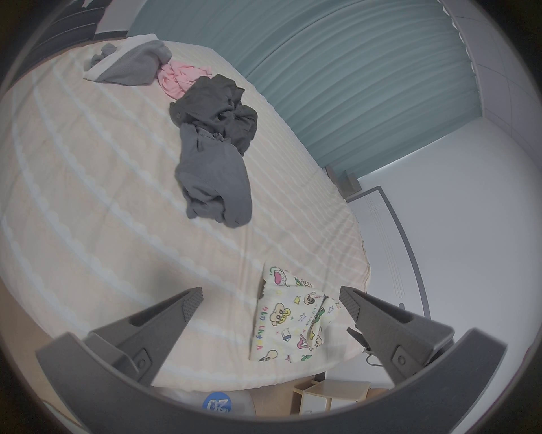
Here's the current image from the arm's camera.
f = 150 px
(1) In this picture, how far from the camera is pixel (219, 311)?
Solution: 20.9 centimeters
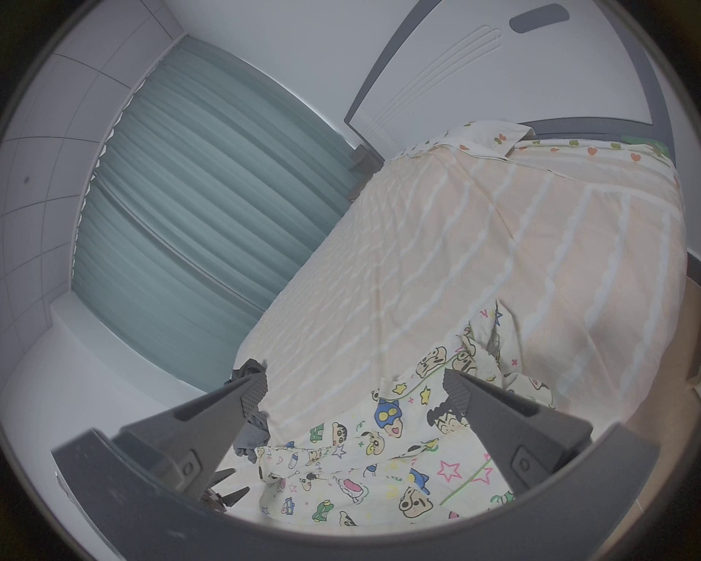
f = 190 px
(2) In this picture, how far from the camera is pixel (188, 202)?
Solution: 123.5 centimeters
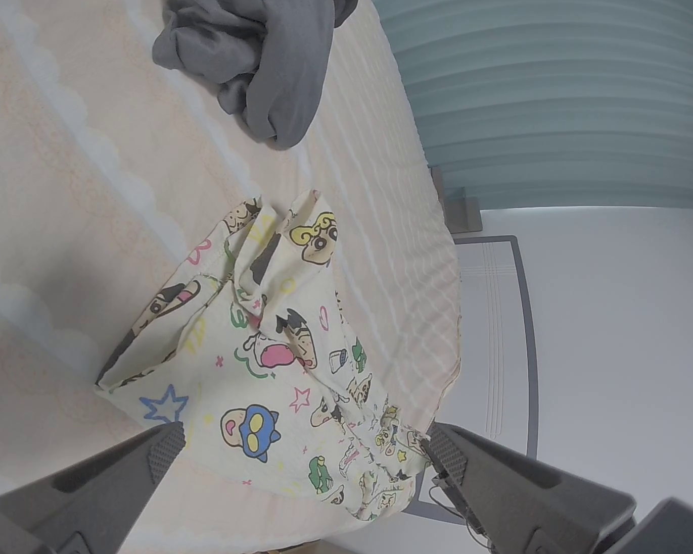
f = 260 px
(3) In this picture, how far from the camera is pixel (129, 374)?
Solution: 8.9 centimeters
